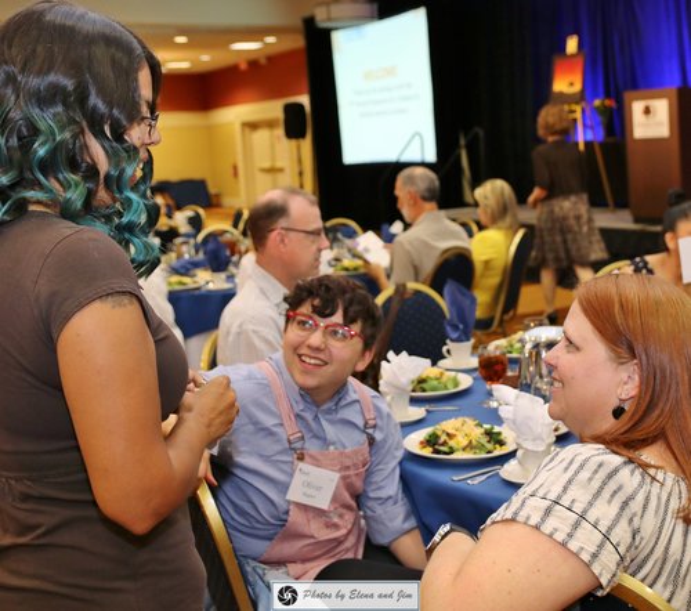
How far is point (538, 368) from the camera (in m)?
2.61
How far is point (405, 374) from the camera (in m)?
2.69
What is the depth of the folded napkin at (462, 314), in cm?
329.1
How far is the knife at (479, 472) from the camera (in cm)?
227.3
